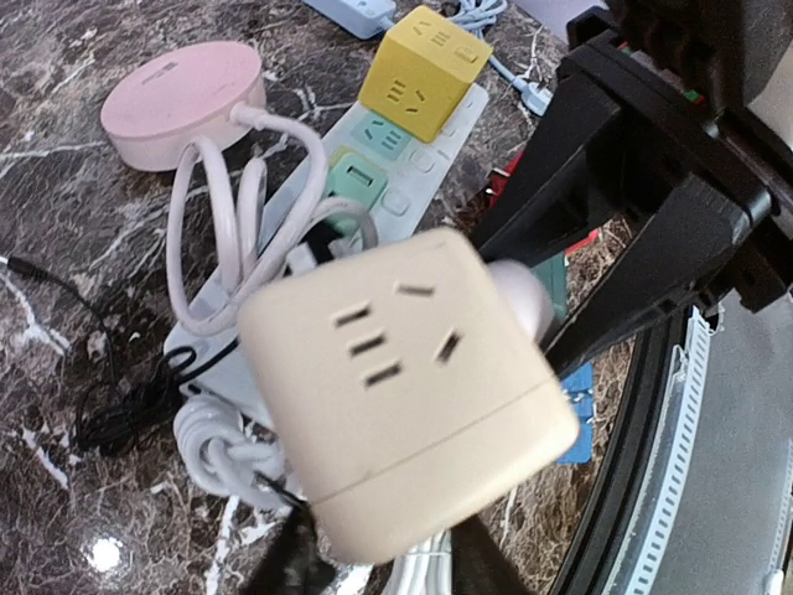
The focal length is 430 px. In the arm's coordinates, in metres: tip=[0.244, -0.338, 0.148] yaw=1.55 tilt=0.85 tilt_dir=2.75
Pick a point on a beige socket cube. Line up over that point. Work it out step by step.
Beige socket cube: pixel (416, 405)
Spot straight below the gripper: (298, 483)
Gap right in the picture ≈ -0.010 m (measured parallel to the ground, though from here the point appears right of the landing spot)
Gap up in the picture ≈ 0.026 m
Picture right, in the arm's axes = (cos(yaw), sin(yaw)) = (cos(1.55), sin(1.55)) = (0.021, 1.000)
Picture up, in the arm's axes = (-sin(yaw), cos(yaw)) = (-1.000, 0.021)
Move = gap right · picture right + gap up · picture up = -0.010 · (0.021, 1.000) + 0.026 · (-1.000, 0.021) = (-0.026, -0.009) m
Goal = tip + move = (0.244, -0.338) + (-0.026, -0.009) = (0.218, -0.347) m
Length of the move = √((-0.026)² + (-0.009)²) = 0.028 m
Already lined up (within 0.02 m)? 0.028 ≥ 0.02, so no
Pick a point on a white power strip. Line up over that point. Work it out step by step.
White power strip: pixel (405, 198)
Spot straight below the gripper: (298, 483)
Gap right in the picture ≈ 0.048 m
Gap up in the picture ≈ 0.159 m
Picture right, in the arm's axes = (cos(yaw), sin(yaw)) = (cos(1.55), sin(1.55)) = (0.021, 1.000)
Picture up, in the arm's axes = (-sin(yaw), cos(yaw)) = (-1.000, 0.021)
Move = gap right · picture right + gap up · picture up = 0.048 · (0.021, 1.000) + 0.159 · (-1.000, 0.021) = (-0.158, 0.051) m
Goal = tip + move = (0.244, -0.338) + (-0.158, 0.051) = (0.086, -0.287) m
Length of the move = √((-0.158)² + 0.051²) = 0.166 m
Already lined up (within 0.02 m)? 0.166 ≥ 0.02, so no
